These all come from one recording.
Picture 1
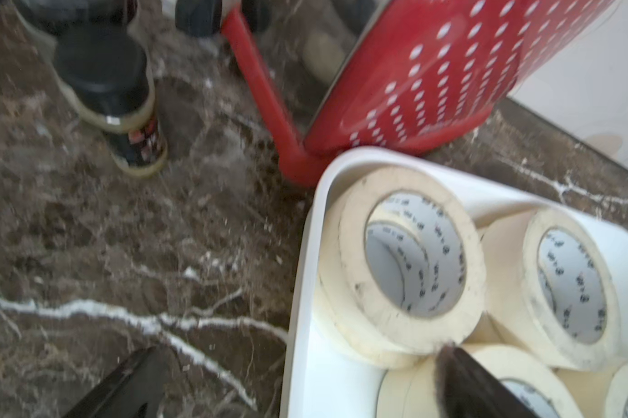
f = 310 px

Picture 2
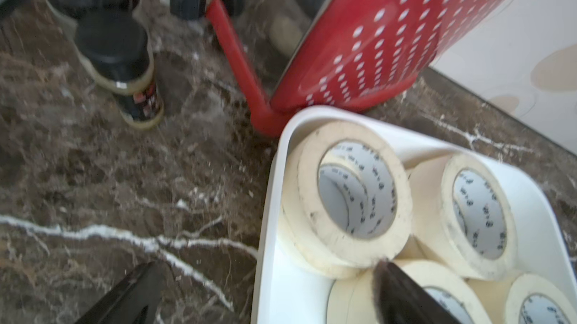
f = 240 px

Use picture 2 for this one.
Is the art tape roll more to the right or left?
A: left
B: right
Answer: B
